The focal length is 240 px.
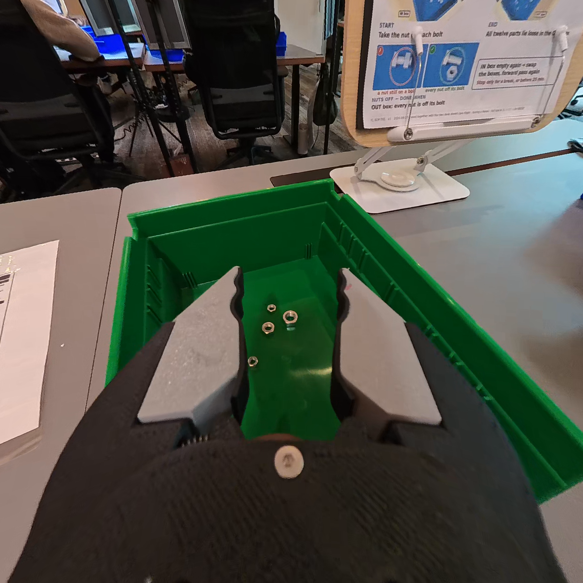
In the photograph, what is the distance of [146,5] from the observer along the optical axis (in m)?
1.05

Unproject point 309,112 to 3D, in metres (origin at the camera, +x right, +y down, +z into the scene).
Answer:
(0.156, -1.539, 2.107)

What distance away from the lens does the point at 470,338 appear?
15.6 centimetres

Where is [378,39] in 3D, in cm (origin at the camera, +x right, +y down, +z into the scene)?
(9.0, -26.0, 25.3)

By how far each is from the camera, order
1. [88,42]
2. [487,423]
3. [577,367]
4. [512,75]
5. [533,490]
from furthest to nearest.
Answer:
[88,42] → [512,75] → [577,367] → [533,490] → [487,423]

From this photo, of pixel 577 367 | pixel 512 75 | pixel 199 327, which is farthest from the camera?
pixel 512 75

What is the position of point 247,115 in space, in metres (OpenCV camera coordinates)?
(-0.298, -1.198, 1.663)

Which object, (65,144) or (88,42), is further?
(65,144)

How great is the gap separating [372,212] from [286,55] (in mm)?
2124

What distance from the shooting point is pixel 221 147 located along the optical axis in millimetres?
2478

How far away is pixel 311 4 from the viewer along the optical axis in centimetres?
466.2

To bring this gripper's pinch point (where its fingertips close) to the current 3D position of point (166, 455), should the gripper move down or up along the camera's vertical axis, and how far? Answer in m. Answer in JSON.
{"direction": "down", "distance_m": 0.049}

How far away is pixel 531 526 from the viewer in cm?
4.5

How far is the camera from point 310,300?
0.29 metres

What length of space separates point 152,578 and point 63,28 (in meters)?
2.07

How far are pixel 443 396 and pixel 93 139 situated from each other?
210.1cm

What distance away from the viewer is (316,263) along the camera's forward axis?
0.33 metres

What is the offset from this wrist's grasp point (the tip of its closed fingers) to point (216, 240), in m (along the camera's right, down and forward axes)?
(-0.083, -0.042, 0.122)

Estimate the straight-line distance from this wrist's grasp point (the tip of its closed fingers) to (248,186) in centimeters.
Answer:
37.4

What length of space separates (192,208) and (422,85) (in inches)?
11.75

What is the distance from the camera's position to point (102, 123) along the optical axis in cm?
155.3

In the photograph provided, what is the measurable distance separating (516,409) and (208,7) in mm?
1887

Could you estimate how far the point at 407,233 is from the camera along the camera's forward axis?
376 mm

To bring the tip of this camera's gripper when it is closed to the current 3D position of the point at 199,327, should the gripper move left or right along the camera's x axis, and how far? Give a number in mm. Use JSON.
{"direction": "left", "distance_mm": 33}

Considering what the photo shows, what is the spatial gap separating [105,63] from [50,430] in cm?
203.9

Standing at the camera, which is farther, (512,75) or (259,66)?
(259,66)
